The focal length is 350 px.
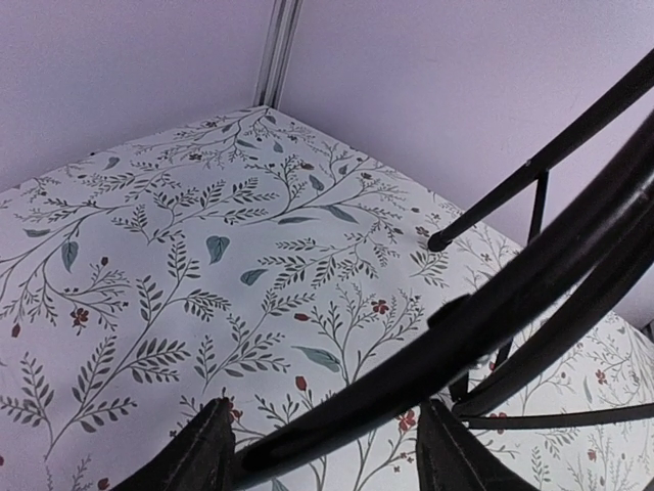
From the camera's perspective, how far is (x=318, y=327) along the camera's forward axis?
0.232m

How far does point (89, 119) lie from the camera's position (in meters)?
0.303

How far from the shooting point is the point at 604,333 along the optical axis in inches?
12.10

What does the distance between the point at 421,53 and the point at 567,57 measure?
19.2cm

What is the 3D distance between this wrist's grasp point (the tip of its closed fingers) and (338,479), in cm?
9.7

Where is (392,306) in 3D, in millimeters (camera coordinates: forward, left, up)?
(264, -54, -51)

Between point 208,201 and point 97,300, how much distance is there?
5.49 inches

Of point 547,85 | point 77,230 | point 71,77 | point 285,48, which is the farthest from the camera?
point 285,48

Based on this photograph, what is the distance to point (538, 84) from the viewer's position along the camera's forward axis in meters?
0.345

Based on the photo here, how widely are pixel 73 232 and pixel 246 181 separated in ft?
0.574

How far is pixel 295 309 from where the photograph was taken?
239 millimetres

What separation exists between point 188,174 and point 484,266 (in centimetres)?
31.9

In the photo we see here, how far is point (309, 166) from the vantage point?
398 mm

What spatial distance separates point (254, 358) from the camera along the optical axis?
20.1 centimetres

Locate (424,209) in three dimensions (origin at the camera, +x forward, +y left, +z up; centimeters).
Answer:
(39.4, -11.7, 3.7)

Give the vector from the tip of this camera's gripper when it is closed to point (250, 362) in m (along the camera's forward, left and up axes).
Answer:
(0.105, 0.044, -0.022)

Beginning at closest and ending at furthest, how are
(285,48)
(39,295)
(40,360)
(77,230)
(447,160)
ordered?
(40,360)
(39,295)
(77,230)
(447,160)
(285,48)

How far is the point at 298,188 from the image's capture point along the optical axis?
0.357 meters

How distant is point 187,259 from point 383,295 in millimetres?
154

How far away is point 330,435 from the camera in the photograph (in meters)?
0.075

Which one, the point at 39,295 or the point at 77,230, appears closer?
the point at 39,295

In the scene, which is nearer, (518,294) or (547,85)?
(518,294)

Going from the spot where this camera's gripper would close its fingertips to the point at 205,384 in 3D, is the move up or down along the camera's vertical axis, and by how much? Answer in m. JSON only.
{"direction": "down", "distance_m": 0.030}

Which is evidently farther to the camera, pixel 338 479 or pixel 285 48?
pixel 285 48

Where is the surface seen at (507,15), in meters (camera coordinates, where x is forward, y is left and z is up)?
(0.323, -0.223, 0.274)

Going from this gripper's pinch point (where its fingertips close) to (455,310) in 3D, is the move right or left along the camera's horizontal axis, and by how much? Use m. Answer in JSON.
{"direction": "right", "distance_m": 0.027}

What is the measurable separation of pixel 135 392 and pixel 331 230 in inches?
8.38
